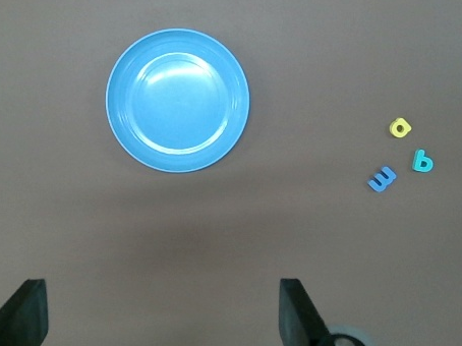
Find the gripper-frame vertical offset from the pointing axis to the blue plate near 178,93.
Up 92 mm.
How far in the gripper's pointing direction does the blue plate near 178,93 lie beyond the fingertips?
Roughly 403 mm.
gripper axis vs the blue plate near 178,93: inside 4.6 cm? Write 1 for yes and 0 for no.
0
